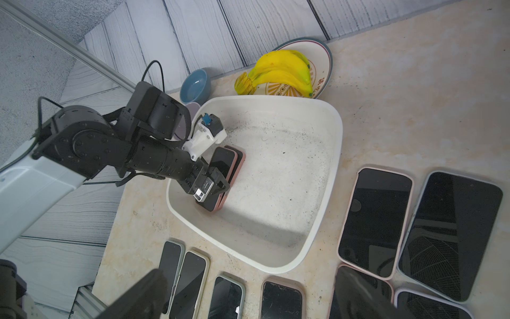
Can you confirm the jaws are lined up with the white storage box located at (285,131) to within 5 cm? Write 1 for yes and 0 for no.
0

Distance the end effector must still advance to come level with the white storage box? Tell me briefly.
Around 32.9 cm forward.

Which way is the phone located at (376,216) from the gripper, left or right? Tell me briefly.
Going by the photo, right.

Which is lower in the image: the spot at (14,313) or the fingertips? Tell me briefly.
The spot at (14,313) is lower in the image.

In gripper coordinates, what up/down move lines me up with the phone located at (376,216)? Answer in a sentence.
It's 9.8 cm down.

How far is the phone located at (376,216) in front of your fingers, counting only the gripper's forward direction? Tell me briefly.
15.3 cm.

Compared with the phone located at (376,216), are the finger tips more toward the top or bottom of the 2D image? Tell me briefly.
The finger tips are nearer the bottom of the 2D image than the phone located at (376,216).

